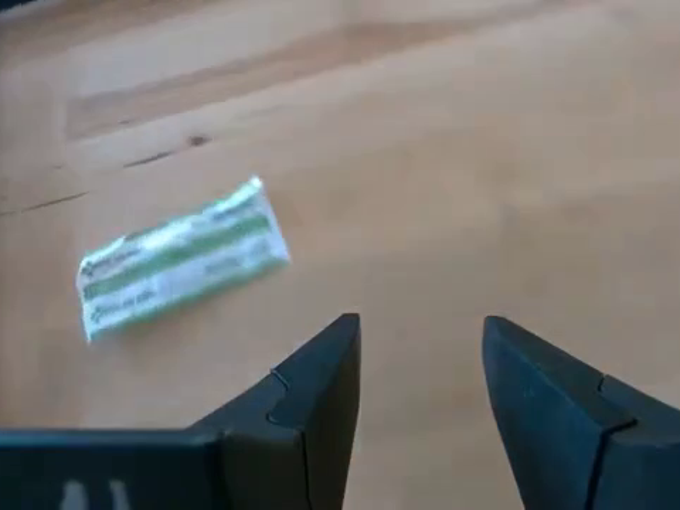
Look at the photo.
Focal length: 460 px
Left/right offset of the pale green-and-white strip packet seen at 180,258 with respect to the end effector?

Looks like 10.0 cm to the left.

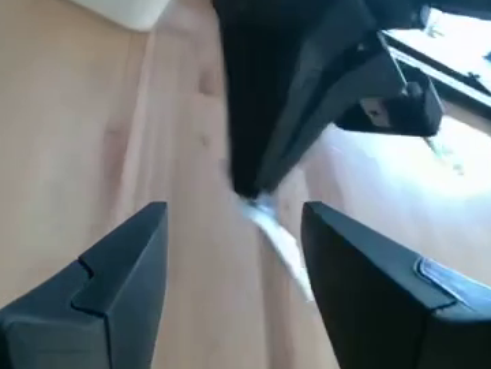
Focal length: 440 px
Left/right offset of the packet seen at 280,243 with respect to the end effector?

Looks like 3.8 cm to the right.

